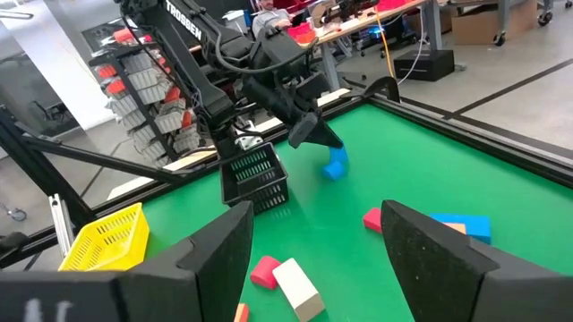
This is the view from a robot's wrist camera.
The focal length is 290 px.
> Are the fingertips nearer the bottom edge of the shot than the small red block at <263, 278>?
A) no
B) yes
A)
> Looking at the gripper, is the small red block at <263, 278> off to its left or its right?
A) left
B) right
A)
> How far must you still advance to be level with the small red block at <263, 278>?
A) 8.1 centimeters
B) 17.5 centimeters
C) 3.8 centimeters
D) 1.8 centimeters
B)
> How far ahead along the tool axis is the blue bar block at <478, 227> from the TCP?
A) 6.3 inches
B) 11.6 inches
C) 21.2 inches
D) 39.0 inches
A)
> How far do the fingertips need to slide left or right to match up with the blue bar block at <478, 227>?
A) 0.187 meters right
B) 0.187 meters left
A)
